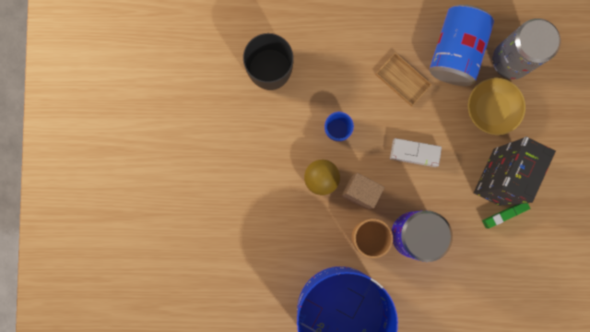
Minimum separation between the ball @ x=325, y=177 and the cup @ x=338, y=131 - 1.3 in
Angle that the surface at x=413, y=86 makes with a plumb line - 90°
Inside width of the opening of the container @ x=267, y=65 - 2.9 in
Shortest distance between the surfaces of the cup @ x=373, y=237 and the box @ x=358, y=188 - 0.6 in
